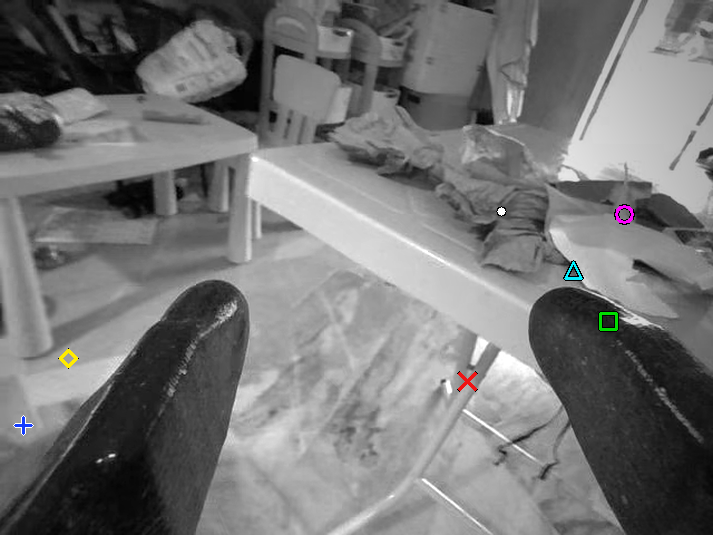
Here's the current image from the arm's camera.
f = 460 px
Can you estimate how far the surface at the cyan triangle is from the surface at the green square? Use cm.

29.4

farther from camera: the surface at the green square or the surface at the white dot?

surface at the white dot

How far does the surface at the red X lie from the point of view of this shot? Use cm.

78.0

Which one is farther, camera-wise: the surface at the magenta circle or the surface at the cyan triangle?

surface at the magenta circle

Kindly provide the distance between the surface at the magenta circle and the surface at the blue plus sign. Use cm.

112.8

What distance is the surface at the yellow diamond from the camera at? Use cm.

108.3

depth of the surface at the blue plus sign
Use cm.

92.5

